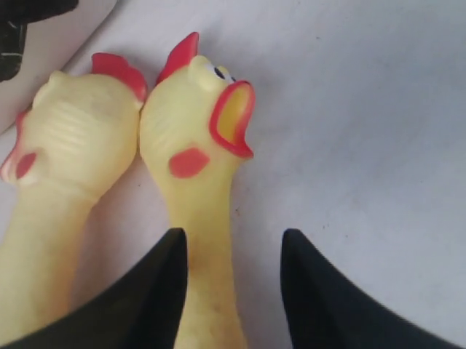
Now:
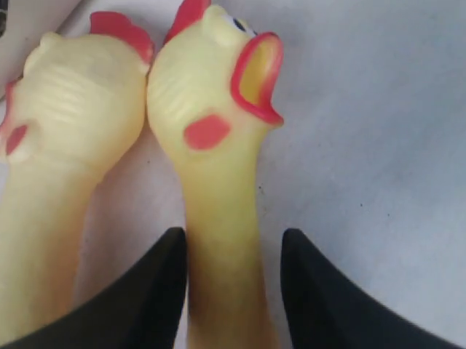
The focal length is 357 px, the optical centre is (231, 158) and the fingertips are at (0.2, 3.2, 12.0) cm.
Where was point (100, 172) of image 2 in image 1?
[97, 194]
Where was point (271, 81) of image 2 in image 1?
[244, 121]
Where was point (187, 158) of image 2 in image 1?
[172, 184]
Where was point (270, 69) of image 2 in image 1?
[244, 111]
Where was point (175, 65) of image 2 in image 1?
[164, 105]
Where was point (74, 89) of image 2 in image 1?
[78, 123]
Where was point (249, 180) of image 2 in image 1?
[224, 204]
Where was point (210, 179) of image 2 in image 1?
[190, 202]
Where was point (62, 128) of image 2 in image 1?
[67, 156]
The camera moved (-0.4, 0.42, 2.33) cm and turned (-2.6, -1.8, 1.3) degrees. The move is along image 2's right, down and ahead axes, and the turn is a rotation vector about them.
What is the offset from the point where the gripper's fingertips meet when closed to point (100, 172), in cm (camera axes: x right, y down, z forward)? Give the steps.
In image 1: (97, 194)
Lens distortion: small, but the point shifts too little to triangulate reliably
Depth by eye ≈ 12.7 cm
Right of the camera = (x - centre x) * depth / focal length = (100 - 231) * 12.7 / 357 = -4.7 cm
Down from the camera = (y - centre y) * depth / focal length = (172 - 158) * 12.7 / 357 = 0.5 cm
Offset = (right, down, depth) - fingertips = (-4.7, 0.5, 12.7) - (0.2, 3.2, 12.0) = (-4.9, -2.7, 0.7) cm
Between the fingers? no
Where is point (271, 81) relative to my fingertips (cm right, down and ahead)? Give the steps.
In image 1: (244, 121)
Lens distortion: small
With the camera's turn undone = (244, 121) rotated by (2.6, 1.8, -1.3) degrees = (254, 104)
Disparity in y = 104 - 81 = 23 px
Pixels from centre = 104 - 158 = -54 px
Depth = (focal length * move down - pixels from centre * move ahead) / disparity = (357 * 0.42 - (-54) * 2.33) / 23 = (149.94 - (-125.82)) / 23 = 275.76 / 23 = 12.0 cm
Right of the camera = (x - centre x) * depth / focal length = (271 - 231) * 12.0 / 357 = 1.3 cm
Down from the camera = (y - centre y) * depth / focal length = (81 - 158) * 12.0 / 357 = -2.6 cm
Offset = (right, down, depth) - fingertips = (1.3, -2.6, 12.0) - (0.2, 3.2, 12.0) = (1.1, -5.8, 0.0) cm
Between the fingers? no
